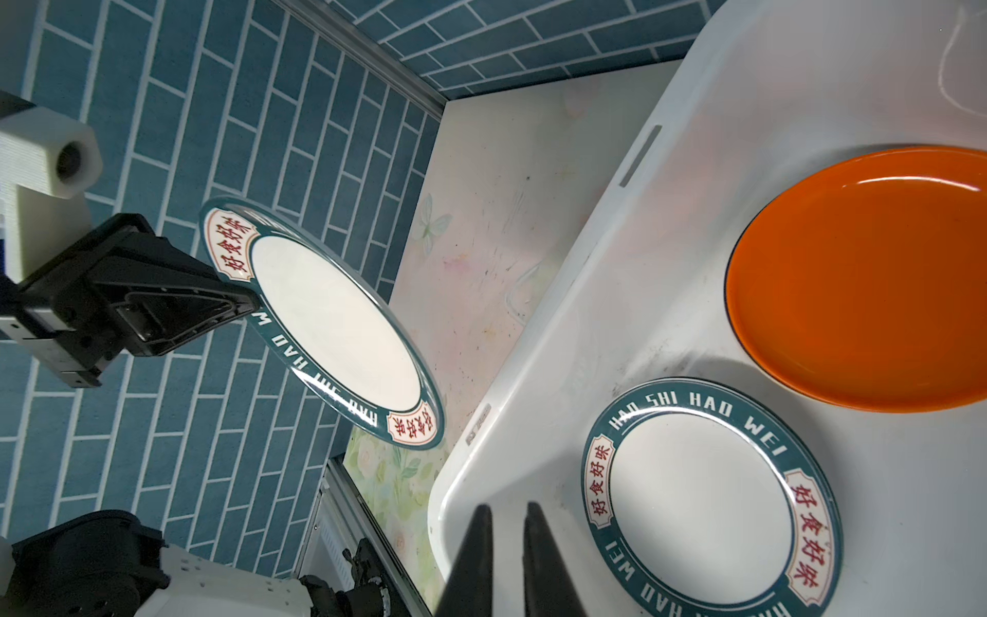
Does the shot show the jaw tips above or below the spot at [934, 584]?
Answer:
above
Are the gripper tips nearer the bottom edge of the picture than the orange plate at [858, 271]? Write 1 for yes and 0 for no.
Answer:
1
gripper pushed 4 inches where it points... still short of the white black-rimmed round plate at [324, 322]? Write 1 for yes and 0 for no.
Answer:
1
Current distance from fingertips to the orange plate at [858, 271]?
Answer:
11.2 inches
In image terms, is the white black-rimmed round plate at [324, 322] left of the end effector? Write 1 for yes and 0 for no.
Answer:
1
